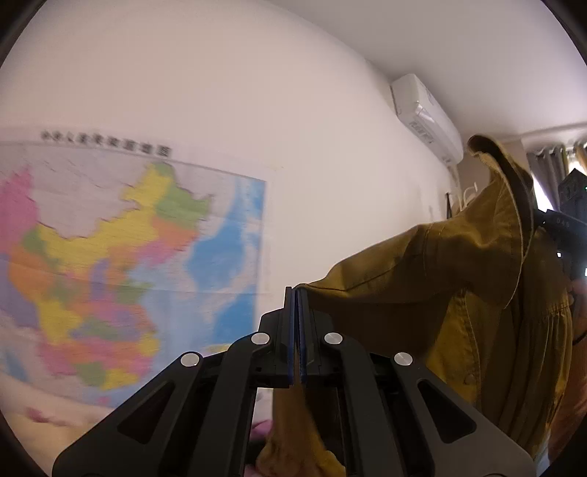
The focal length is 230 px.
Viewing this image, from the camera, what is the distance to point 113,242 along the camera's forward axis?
1.231ft

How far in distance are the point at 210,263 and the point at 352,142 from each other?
0.653 meters

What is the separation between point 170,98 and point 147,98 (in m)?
0.066

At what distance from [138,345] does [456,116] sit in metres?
2.116

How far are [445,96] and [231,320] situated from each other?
1768 millimetres

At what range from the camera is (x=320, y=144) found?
0.695 m

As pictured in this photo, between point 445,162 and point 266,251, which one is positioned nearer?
point 266,251

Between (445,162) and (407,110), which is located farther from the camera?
(445,162)

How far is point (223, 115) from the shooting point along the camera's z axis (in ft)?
1.746

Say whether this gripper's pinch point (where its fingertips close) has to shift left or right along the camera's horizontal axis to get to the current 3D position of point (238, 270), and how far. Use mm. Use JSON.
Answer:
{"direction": "left", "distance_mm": 118}

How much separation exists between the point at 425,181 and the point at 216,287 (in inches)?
45.76

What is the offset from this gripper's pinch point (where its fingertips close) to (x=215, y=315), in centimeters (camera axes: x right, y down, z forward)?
(-16.3, 13.5, 33.1)

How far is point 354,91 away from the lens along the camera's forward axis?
84.0 centimetres

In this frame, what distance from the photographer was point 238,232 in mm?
527

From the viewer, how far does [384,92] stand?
100.1cm

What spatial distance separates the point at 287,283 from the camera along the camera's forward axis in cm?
57.9

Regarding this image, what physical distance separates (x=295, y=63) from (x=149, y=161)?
2.157 feet

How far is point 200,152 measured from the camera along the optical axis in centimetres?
49.6

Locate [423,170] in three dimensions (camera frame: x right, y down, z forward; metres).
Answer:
(0.746, -0.382, 1.077)

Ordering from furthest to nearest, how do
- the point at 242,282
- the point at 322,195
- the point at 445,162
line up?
the point at 445,162 > the point at 322,195 > the point at 242,282

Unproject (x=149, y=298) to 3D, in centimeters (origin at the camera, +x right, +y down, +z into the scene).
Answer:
(-29.3, 12.5, 39.8)

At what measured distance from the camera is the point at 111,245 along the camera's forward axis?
37.2 centimetres

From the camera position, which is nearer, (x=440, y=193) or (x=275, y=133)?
(x=275, y=133)

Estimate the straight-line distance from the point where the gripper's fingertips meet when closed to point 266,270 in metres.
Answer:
0.428

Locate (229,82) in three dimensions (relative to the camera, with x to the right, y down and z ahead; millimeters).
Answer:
(-182, -467, 546)

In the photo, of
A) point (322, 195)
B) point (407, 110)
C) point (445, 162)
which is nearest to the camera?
point (322, 195)

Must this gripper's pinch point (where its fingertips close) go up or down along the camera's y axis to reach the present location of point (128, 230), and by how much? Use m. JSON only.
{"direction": "up", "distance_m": 0.050}
